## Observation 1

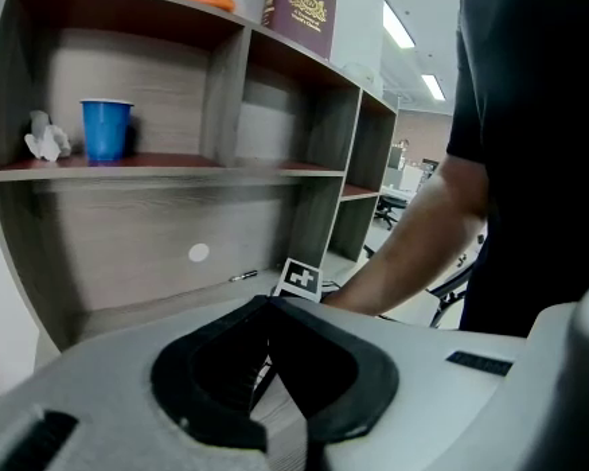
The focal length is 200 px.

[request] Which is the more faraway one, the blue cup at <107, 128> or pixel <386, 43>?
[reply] pixel <386, 43>
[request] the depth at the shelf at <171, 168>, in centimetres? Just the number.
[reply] 21.7
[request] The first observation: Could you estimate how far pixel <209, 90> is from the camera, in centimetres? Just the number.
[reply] 27.5
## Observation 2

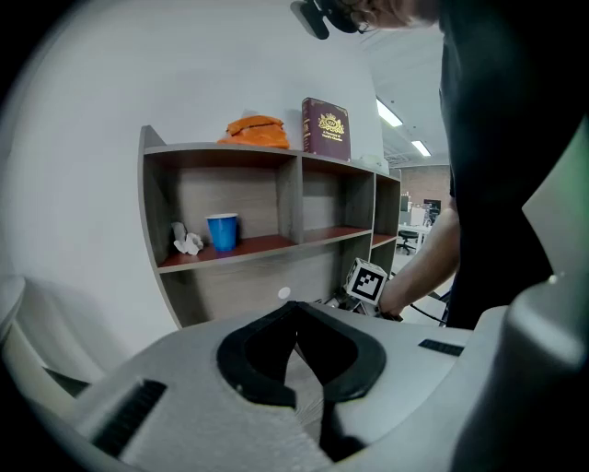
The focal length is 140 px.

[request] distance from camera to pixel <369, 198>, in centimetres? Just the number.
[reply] 46.3
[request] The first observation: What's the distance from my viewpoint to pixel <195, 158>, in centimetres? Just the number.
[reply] 29.9
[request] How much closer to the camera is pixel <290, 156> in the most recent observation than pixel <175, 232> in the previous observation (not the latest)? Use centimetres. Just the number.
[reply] 10.7
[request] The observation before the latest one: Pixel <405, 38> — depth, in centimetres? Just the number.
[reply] 148.5
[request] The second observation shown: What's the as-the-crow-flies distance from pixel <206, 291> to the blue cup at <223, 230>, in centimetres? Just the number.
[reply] 23.6
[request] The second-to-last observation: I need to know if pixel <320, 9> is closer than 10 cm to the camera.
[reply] no
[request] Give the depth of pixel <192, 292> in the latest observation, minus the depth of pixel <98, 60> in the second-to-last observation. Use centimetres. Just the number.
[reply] 19.5
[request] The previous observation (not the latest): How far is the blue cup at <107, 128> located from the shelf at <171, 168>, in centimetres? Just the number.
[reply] 10.1
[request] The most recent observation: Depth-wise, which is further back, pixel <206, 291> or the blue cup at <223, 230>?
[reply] pixel <206, 291>
